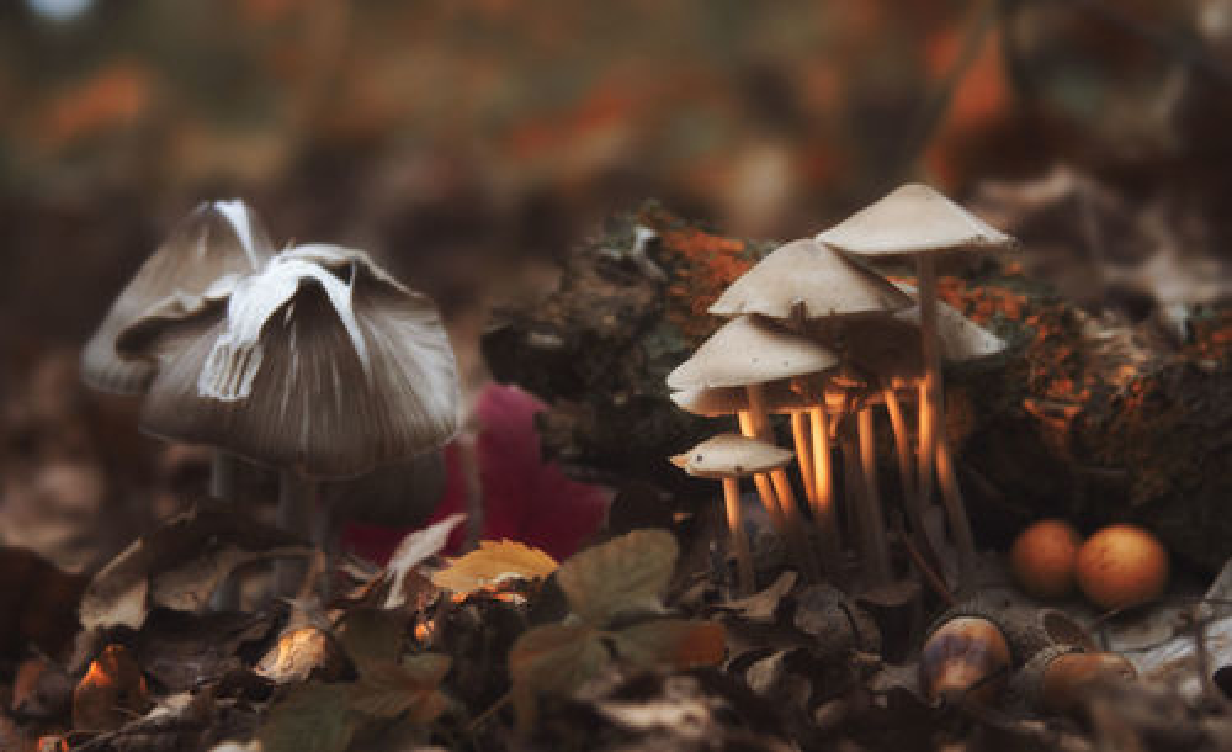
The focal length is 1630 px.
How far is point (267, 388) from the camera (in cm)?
29.1
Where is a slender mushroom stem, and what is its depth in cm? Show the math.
Location: (937, 415)
Opposite edges: (917, 255), (962, 588)
Size in the image = √((962 − 917)² + (588 − 255)²) = 336 px
Physical size ≈ 5.7 cm
Distance = focal length × physical size / size in the image = 1630 × 5.7 / 336 = 27.7 cm
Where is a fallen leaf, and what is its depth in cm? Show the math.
Location: (181, 565)
Opposite edges: (82, 607), (282, 531)
Size in the image = √((282 − 82)² + (607 − 531)²) = 214 px
Physical size ≈ 3.9 cm
Distance = focal length × physical size / size in the image = 1630 × 3.9 / 214 = 29.7 cm
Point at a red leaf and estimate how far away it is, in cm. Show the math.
Location: (506, 486)
Opposite edges: (343, 533), (602, 489)
Size in the image = √((602 − 343)² + (533 − 489)²) = 263 px
Physical size ≈ 5.4 cm
Distance = focal length × physical size / size in the image = 1630 × 5.4 / 263 = 33.5 cm
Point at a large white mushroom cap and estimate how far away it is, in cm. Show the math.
Location: (306, 368)
Opposite edges: (121, 346), (454, 368)
Size in the image = √((454 − 121)² + (368 − 346)²) = 334 px
Physical size ≈ 6.0 cm
Distance = focal length × physical size / size in the image = 1630 × 6.0 / 334 = 29.3 cm
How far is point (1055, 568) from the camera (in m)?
0.292
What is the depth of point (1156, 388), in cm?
29.9
